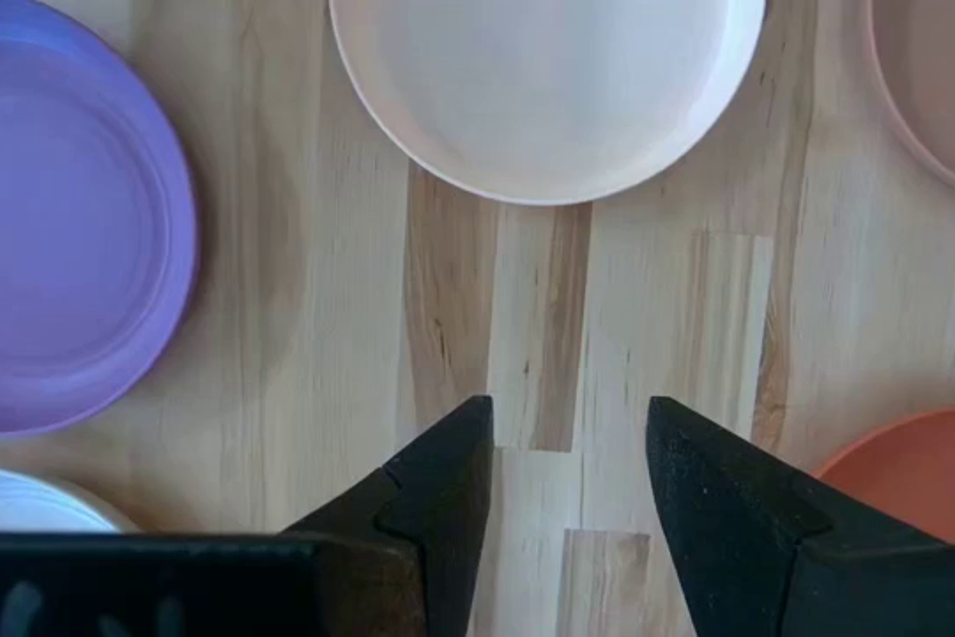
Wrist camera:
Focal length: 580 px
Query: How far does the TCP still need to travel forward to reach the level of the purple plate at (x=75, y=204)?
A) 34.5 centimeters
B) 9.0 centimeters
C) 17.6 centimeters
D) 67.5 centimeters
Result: C)
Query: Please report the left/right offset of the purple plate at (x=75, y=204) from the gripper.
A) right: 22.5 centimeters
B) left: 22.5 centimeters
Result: B)
